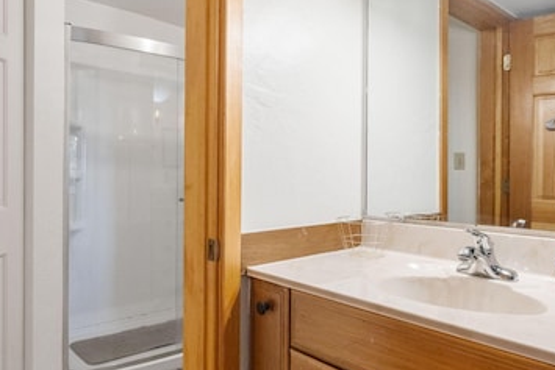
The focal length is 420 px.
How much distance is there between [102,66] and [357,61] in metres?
1.69

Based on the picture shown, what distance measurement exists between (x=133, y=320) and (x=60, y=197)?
119 centimetres

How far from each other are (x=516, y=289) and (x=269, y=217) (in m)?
0.67

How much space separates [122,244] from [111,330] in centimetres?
56

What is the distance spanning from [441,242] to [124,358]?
1901 millimetres

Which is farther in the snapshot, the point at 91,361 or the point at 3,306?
the point at 91,361

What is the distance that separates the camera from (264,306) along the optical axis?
1.10 m

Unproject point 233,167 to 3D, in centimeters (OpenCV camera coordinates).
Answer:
(-12, -4, 111)

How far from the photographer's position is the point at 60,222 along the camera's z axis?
192 cm

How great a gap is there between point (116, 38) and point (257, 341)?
6.44 ft

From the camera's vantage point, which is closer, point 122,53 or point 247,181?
point 247,181

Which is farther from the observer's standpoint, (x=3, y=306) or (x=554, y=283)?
(x=3, y=306)

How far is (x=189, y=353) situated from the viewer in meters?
1.15

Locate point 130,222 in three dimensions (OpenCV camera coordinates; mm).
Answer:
(-997, 258, 2811)

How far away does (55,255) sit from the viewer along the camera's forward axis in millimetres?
1880

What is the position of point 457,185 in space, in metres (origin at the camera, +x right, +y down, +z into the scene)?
(0.60, 0.00, 1.39)

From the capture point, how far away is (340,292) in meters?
0.93

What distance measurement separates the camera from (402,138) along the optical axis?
60.0 inches

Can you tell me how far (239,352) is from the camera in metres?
1.15

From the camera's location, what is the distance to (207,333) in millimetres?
1106

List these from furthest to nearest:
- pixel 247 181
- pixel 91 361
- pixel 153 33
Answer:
pixel 153 33 > pixel 91 361 > pixel 247 181

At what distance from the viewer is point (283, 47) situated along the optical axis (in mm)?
1277

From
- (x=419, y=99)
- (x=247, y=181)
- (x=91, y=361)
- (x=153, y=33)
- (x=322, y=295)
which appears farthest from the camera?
(x=153, y=33)
